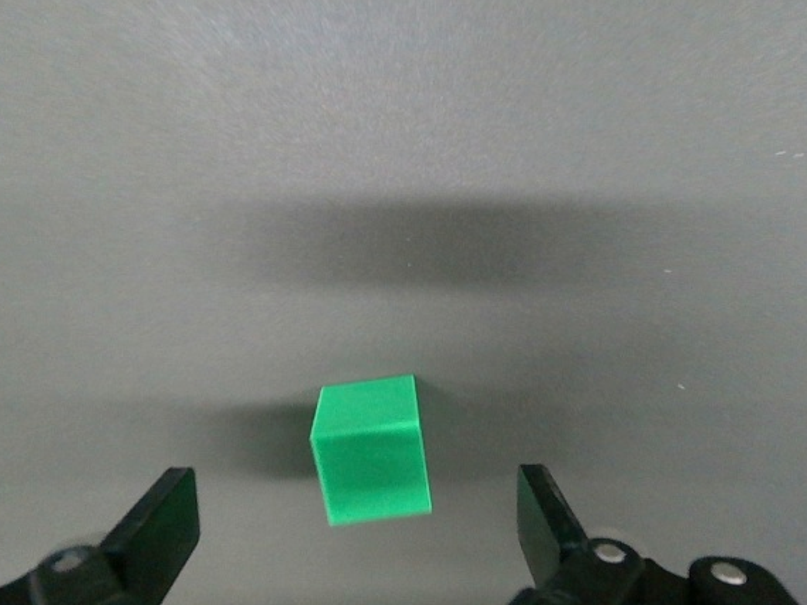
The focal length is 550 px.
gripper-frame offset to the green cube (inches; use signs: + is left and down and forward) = (-0.1, -0.7, 0.4)
